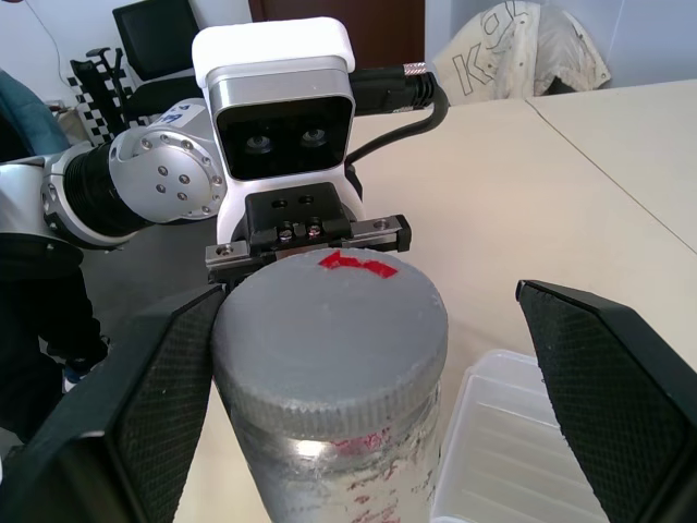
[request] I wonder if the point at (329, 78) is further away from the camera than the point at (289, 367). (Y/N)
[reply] Y
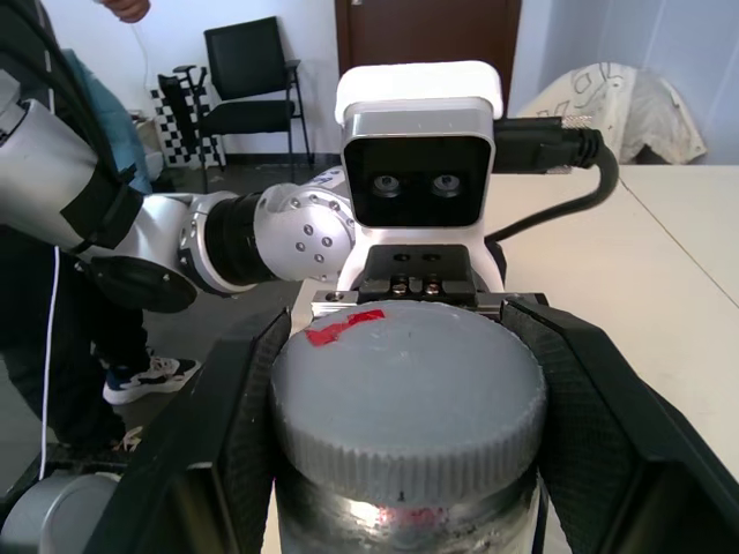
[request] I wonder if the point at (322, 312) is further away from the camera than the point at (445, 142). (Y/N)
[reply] Y
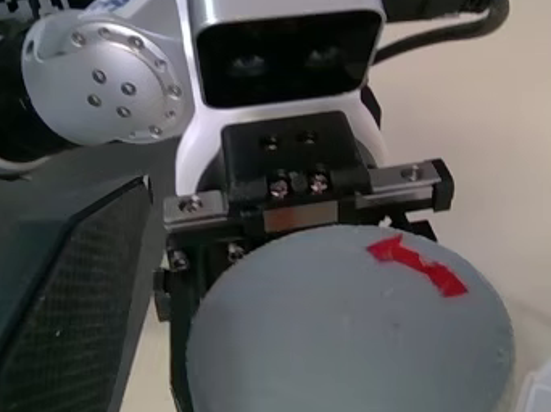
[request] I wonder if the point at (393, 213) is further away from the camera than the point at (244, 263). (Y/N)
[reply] Y
